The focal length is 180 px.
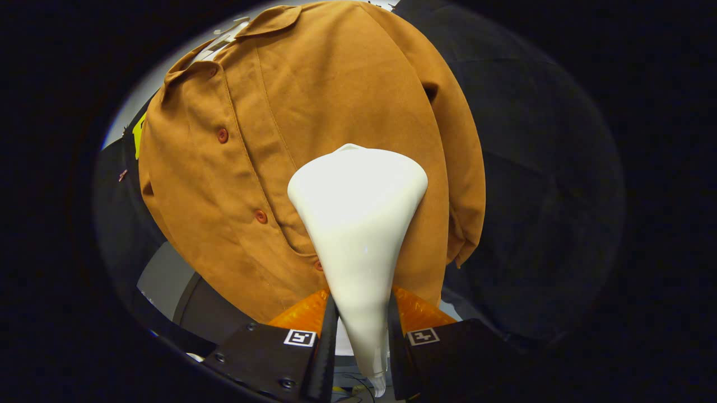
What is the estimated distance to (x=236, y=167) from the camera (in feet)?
0.461

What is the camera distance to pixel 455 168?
0.581ft

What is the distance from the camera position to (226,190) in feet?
0.498

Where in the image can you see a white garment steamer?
[358, 224]

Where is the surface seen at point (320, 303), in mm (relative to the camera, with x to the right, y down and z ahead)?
(-29, 75, 109)

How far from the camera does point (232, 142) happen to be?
0.128m

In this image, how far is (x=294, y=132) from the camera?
13.1cm

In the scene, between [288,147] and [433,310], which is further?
[288,147]

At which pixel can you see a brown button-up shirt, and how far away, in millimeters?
[313, 129], 134 millimeters

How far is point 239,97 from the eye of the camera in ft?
0.354

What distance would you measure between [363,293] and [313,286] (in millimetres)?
118

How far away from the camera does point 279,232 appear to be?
0.554 feet

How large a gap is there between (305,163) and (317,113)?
50 mm

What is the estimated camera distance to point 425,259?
0.194 meters

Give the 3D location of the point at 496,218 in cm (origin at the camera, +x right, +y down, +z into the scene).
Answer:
(45.7, 3.7, 50.6)

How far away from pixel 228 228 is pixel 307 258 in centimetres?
10.6

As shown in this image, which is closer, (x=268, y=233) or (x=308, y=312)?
(x=308, y=312)

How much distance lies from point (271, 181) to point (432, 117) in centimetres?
15.8

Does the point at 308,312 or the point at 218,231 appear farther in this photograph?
the point at 218,231
